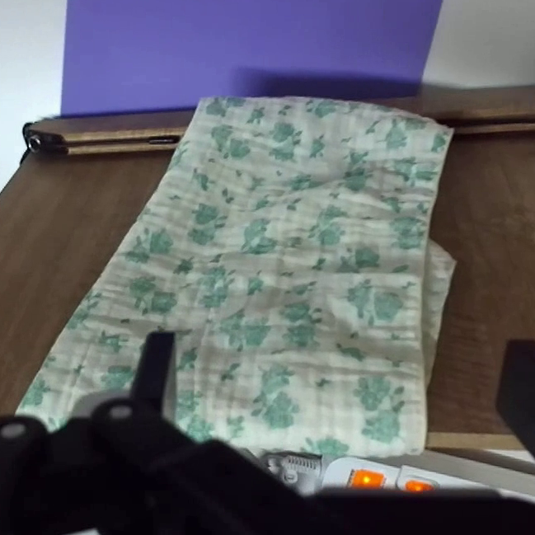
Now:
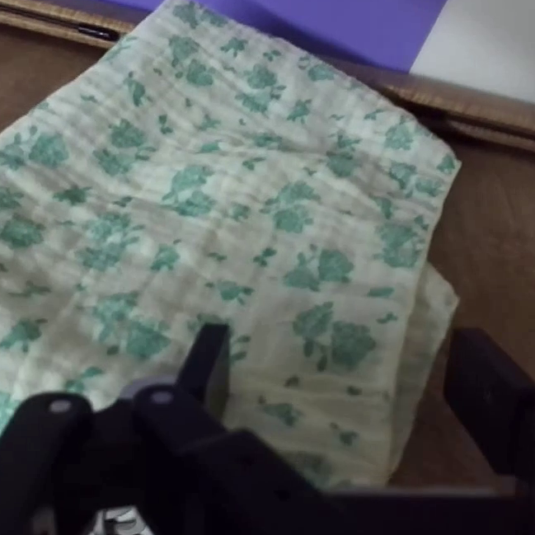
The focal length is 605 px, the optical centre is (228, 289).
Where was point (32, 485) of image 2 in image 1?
on the gripper
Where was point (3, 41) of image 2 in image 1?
[99, 166]
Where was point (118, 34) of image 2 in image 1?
[177, 137]
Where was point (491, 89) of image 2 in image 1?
[481, 86]
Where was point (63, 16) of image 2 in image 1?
[137, 136]
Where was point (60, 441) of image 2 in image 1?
on the gripper
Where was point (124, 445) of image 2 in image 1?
on the gripper
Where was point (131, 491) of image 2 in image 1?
on the gripper
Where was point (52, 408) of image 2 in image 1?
on the gripper
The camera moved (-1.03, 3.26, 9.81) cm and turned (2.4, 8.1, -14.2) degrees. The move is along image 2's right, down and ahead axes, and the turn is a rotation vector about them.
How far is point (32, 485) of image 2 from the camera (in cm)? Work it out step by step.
Same point in image 1: it moves with the camera, so can't triangulate
Depth ≈ 9.2 cm
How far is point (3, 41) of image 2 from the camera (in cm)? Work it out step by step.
Same point in image 1: (99, 166)
Lens distortion: small
Without the rotation = (99, 166) rotated by (-2.4, -8.1, 14.2) degrees = (41, 149)
Disparity in y = 149 − 41 = 108 px
Pixels from centre = 149 − 289 = -140 px
Depth = (focal length × move down − pixels from centre × move ahead) / disparity = (605 × 3.26 − (-140) × 9.81) / 108 = (1972.3 − (-1373.4)) / 108 = 3345.7 / 108 = 31.0 cm
